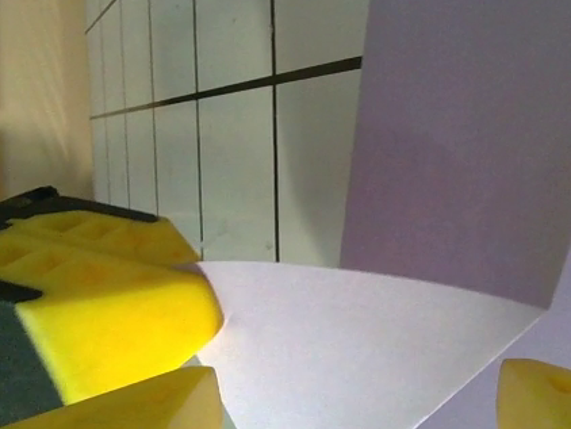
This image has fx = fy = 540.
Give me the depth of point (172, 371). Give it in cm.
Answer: The depth of point (172, 371) is 9.0 cm.
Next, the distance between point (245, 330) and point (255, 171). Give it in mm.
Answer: The Euclidean distance from point (245, 330) to point (255, 171) measures 124 mm.
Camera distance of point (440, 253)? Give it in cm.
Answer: The distance from the camera to point (440, 253) is 14.0 cm.
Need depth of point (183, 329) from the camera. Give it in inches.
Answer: The z-distance from the camera to point (183, 329) is 5.0 in.
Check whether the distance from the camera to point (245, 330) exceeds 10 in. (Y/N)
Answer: N.
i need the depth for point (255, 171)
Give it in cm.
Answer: Measured from the camera, point (255, 171) is 24.5 cm away.
